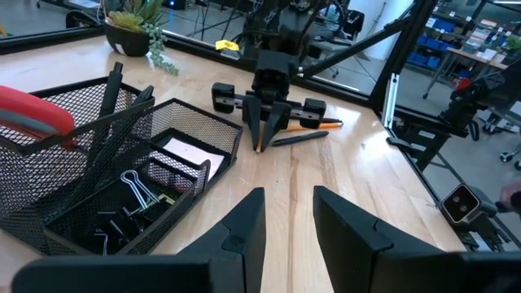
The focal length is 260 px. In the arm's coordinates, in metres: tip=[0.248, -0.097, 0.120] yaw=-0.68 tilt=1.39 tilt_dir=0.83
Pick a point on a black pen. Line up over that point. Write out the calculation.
Black pen: at (297, 138)
Going straight down, the gripper lands: below the image
Gap right in the image ≈ 0.085 m
Gap up in the image ≈ 0.295 m
Image right, in the arm's axes = (cos(yaw), sin(yaw)) = (cos(-0.68), sin(-0.68)) = (0.778, -0.629)
Image up, in the arm's axes = (-sin(yaw), cos(yaw)) = (0.629, 0.778)
Move = gap right × image right + gap up × image up = 0.085 × (0.778, -0.629) + 0.295 × (0.629, 0.778) = (0.252, 0.176) m
Goal = tip + move = (0.248, -0.097) + (0.252, 0.176) = (0.500, 0.079) m
Length of the move = √(0.252² + 0.176²) = 0.307 m
Already lined up (within 0.02 m)? 0.307 ≥ 0.02, so no
